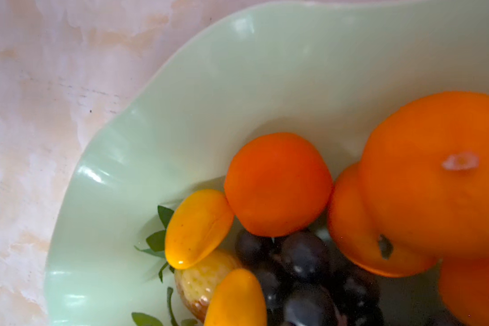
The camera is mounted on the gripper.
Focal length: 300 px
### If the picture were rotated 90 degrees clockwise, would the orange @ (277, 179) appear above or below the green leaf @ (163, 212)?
below

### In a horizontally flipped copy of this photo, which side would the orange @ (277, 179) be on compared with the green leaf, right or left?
left

